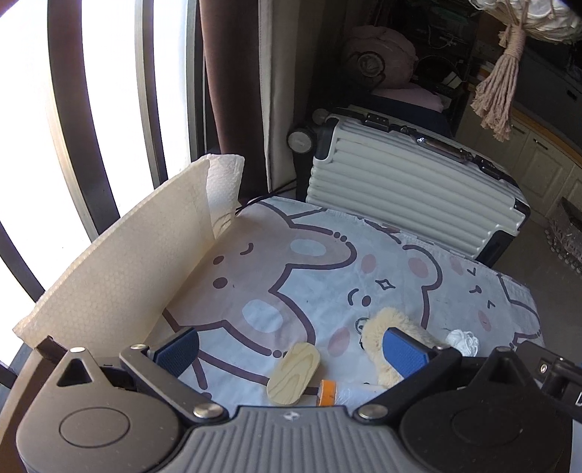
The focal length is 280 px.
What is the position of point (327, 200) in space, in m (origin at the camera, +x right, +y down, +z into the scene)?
(0.083, -0.084, 0.661)

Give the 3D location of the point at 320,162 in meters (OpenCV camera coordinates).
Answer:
(0.063, -0.163, 0.614)

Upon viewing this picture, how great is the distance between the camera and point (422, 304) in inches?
17.35

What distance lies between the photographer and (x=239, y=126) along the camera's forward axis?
55.3cm

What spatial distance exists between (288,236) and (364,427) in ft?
1.608

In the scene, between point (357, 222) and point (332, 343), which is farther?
point (357, 222)

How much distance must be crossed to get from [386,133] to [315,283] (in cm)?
36.5

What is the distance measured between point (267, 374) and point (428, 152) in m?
0.529

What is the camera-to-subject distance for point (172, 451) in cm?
4.4

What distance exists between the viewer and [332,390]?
0.308 metres

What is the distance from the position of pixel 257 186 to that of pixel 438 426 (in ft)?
2.133

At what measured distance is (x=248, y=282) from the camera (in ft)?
1.491

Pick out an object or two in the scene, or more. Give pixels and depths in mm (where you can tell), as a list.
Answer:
- orange-capped tube (328,393): 304 mm
- cream cardboard box wall (116,268)
- beige plush toy (384,317): 404 mm
- white yarn ball (464,341)
- bear-print cloth (276,275): 469 mm

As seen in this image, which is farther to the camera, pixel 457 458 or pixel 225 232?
pixel 225 232

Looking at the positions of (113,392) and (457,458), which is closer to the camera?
(457,458)

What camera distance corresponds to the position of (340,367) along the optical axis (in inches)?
13.91

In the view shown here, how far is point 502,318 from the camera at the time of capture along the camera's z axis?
42.5cm

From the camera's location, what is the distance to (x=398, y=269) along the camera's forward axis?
49.4 cm
